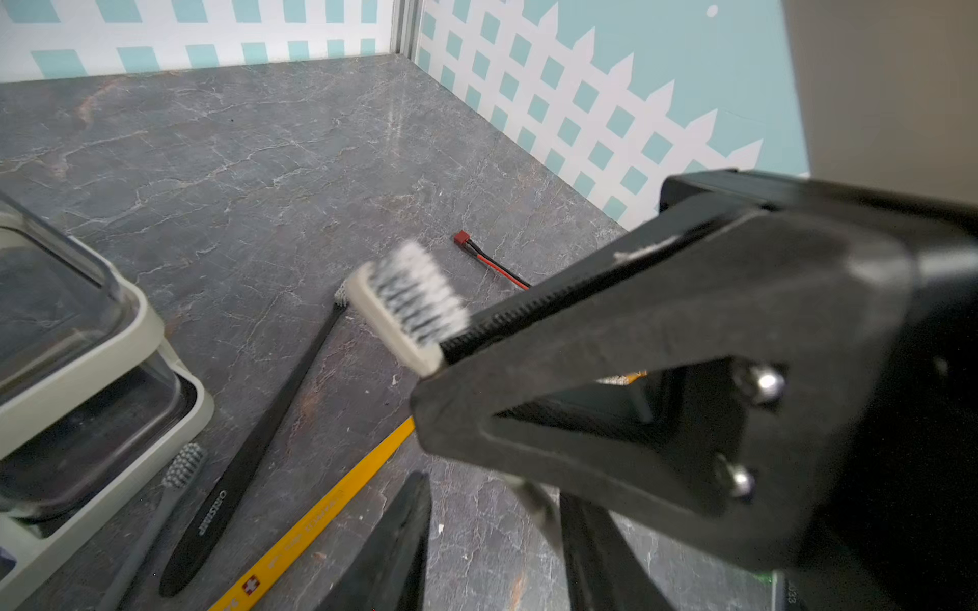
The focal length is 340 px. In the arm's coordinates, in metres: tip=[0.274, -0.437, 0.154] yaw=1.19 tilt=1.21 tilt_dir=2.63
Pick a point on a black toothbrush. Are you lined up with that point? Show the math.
Black toothbrush: pixel (212, 518)
Where the gripper would land if lowered vertically: (494, 489)
Gap right in the picture ≈ -0.105 m
Gap up in the picture ≈ 0.011 m (measured in the arm's xy plane; from this camera angle, the point appears below the landing spot)
Picture right, in the arm's axes = (cos(yaw), sin(yaw)) = (cos(1.19), sin(1.19)) = (0.372, 0.928)
Picture up, in the arm's axes = (-sin(yaw), cos(yaw)) = (-0.928, 0.372)
Move = gap right · picture right + gap up · picture up = -0.105 · (0.372, 0.928) + 0.011 · (-0.928, 0.372) = (-0.049, -0.093) m
Goal = tip + move = (0.274, -0.437) + (-0.049, -0.093) = (0.225, -0.530) m
Length of the move = √((-0.049)² + (-0.093)²) = 0.105 m
Lined up (within 0.02 m)? 0.105 ≥ 0.02, so no
